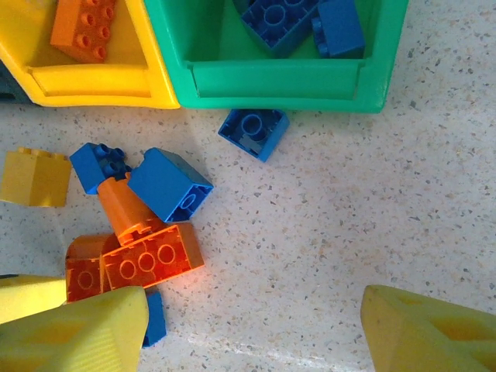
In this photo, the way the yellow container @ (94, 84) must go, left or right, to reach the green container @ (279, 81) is right.
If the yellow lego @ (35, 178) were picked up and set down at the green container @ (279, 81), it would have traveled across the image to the right.
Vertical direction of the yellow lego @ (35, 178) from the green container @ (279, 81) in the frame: down
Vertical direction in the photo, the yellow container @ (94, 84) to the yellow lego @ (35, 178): down.
